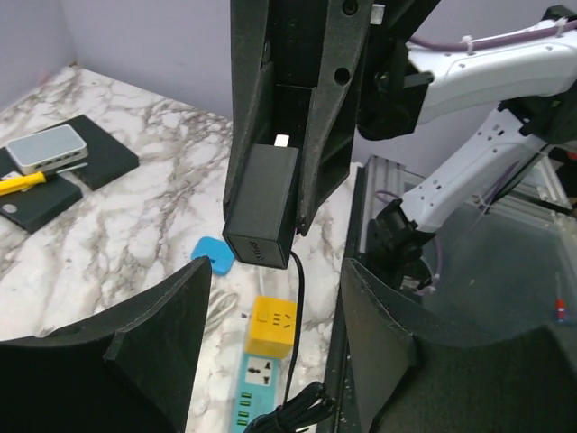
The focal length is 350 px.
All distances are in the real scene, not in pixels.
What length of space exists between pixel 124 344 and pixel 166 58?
852mm

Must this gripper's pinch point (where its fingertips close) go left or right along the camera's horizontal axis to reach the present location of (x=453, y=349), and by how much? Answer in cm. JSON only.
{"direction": "right", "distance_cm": 2.8}

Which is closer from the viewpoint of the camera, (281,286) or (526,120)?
(526,120)

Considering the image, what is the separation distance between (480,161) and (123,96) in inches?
29.10

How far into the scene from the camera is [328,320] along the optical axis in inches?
22.62

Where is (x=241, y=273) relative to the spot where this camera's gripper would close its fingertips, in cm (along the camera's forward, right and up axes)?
(43.8, -7.7, -6.9)

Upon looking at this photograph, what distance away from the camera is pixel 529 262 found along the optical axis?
775 mm

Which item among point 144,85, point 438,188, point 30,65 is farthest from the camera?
point 144,85

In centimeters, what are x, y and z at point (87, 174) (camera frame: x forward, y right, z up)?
(60.6, -35.2, 8.0)

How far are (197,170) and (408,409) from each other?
0.687m

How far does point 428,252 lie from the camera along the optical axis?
0.721m

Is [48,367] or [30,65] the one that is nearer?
[48,367]

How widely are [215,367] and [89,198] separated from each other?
360 mm

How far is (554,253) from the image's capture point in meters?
0.816

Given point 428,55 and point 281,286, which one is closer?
point 428,55

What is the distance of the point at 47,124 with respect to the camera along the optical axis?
68.5cm

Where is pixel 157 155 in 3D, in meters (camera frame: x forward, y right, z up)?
(0.706, -0.269, 0.131)

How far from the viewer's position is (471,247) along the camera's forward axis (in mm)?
761

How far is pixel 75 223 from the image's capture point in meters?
0.568

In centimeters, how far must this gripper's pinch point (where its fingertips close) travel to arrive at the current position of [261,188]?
3.5

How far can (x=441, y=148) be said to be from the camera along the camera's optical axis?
811 mm

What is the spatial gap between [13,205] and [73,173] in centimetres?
10.8

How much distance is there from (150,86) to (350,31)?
0.810m

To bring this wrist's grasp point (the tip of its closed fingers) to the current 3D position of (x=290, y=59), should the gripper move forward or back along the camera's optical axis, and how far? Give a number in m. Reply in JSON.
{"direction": "forward", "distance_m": 0.050}

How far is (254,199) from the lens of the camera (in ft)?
0.506

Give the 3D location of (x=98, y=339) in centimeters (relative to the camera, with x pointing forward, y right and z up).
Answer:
(6.5, -3.6, -2.2)

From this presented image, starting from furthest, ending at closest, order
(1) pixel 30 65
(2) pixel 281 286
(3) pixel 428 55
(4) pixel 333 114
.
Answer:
(1) pixel 30 65
(2) pixel 281 286
(3) pixel 428 55
(4) pixel 333 114
